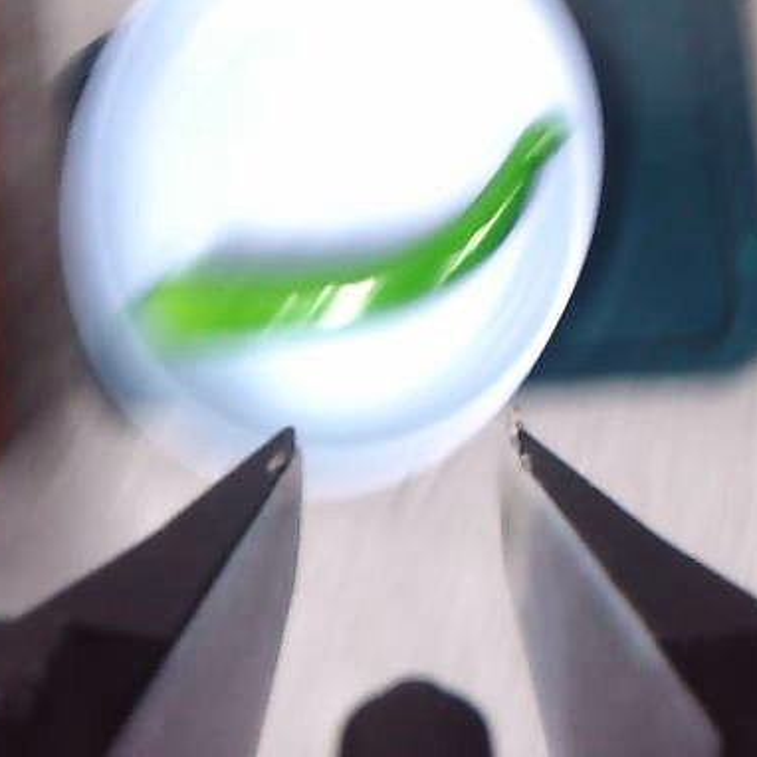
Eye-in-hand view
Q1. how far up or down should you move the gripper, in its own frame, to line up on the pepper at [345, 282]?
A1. Down by 1.3 in

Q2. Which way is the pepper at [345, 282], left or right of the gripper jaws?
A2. Left

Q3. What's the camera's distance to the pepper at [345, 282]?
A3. Around 11.3 in

